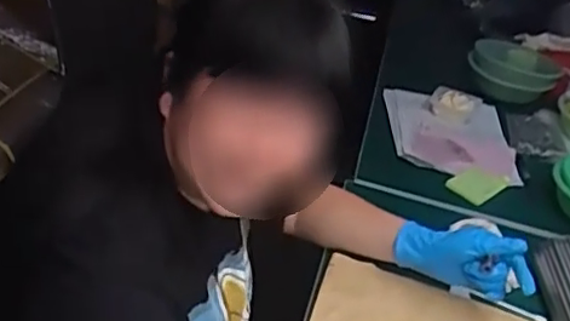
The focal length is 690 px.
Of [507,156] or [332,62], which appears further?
[507,156]

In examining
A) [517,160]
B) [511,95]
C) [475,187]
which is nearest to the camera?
[475,187]

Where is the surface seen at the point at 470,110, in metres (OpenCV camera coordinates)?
(0.371, -0.100, 1.420)

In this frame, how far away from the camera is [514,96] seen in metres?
1.521

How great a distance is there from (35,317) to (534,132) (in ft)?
3.381

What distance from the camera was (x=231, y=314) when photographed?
0.861 meters

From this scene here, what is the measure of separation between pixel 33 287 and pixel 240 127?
1.729 feet

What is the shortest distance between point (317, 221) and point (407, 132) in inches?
14.42

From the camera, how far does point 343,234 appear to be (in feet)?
3.322

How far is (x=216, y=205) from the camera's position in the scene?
0.707 metres

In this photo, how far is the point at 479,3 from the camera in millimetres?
2028

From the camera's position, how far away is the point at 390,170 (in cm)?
121.1

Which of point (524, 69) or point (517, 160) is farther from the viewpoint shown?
point (524, 69)

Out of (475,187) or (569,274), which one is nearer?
(569,274)

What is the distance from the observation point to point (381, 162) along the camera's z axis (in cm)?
122.4

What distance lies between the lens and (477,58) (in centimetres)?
153.0

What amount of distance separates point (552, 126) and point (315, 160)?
0.906 m

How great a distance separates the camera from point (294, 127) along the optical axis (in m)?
0.656

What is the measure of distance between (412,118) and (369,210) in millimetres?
406

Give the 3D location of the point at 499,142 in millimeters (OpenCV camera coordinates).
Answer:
(411, -35, 1362)

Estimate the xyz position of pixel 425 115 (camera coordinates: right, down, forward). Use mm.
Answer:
(279, -90, 1400)

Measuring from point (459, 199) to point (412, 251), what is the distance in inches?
11.18

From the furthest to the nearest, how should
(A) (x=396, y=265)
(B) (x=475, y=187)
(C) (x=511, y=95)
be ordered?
1. (C) (x=511, y=95)
2. (B) (x=475, y=187)
3. (A) (x=396, y=265)
